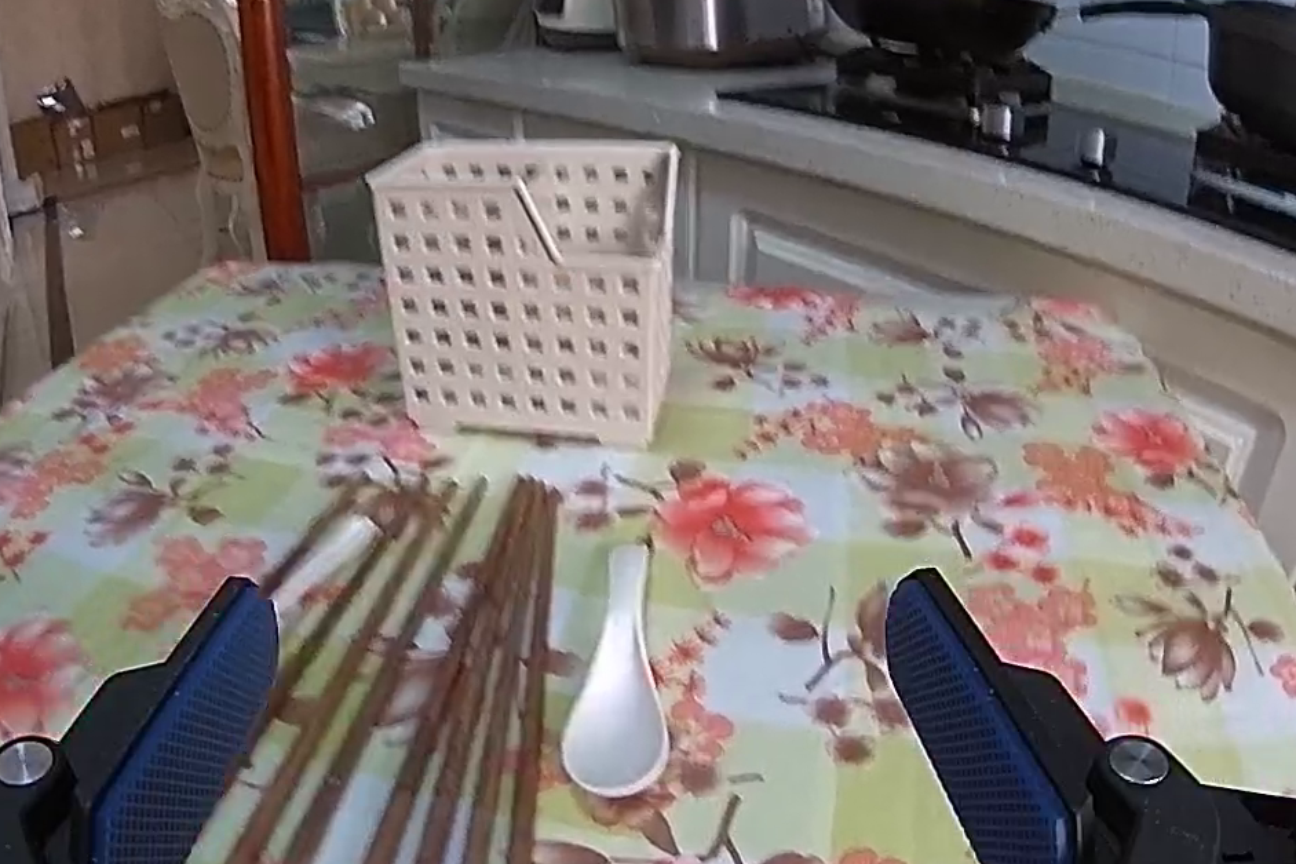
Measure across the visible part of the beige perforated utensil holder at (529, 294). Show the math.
Real size: about 16.6 cm
Opposite edges: (518, 433), (524, 141)
Size in the image = sqrt((524 - 518)^2 + (433 - 141)^2) = 292 px
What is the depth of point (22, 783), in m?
0.066
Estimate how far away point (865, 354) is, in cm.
55.5
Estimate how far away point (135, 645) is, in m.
0.323
